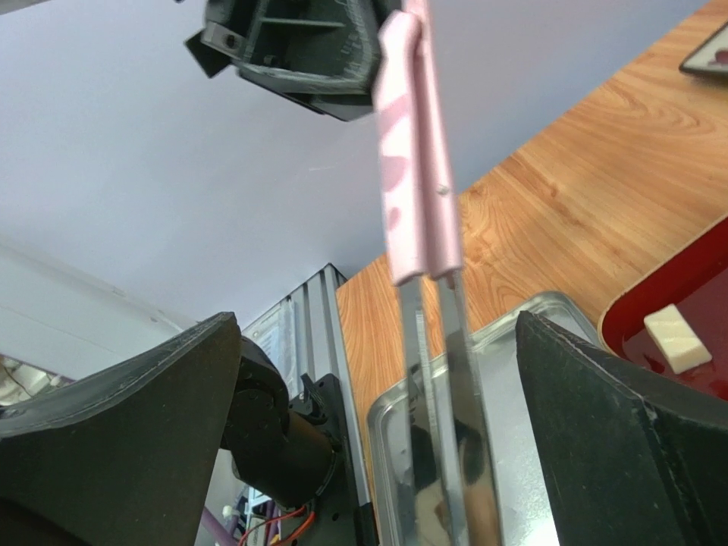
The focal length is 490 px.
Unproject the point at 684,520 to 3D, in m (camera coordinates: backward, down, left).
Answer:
(-0.067, 0.035, -0.045)

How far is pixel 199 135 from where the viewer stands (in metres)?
0.56

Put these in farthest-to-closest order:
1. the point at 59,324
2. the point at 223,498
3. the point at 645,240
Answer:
the point at 223,498 > the point at 645,240 > the point at 59,324

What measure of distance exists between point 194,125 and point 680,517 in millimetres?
570

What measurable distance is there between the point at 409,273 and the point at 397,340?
1.081 feet

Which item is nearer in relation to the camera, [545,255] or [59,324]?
[59,324]

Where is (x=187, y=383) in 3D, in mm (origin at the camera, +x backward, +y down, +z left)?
(-113, 25, 40)

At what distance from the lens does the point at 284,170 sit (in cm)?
58.8

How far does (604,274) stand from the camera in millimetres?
354

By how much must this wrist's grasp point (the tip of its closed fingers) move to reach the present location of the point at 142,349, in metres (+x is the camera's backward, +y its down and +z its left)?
(-0.157, 0.031, 0.141)

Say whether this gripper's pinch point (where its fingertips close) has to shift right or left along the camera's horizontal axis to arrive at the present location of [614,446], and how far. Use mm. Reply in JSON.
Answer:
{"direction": "right", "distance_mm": 41}

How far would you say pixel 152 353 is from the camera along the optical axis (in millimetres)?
115

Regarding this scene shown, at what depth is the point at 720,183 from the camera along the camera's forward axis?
1.116 feet

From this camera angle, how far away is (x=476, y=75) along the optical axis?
0.56 meters

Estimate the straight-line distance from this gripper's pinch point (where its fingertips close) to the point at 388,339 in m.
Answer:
0.33

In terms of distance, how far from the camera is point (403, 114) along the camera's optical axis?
0.15 m

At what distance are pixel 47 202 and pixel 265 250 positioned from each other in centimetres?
25.4

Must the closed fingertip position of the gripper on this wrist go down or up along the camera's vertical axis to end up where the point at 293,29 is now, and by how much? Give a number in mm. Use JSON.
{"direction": "up", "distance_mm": 121}

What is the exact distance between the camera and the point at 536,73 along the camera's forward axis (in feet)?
1.86

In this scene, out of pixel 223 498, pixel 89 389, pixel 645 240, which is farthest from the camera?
pixel 223 498

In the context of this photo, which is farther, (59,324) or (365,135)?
(365,135)

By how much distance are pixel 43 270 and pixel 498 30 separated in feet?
1.64

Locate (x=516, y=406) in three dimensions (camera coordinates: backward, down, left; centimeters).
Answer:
(-32.8, 9.0, -10.4)

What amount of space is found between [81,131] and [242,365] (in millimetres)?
378

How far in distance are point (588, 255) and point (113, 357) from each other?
34.2 cm

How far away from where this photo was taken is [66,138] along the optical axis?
53.7 centimetres
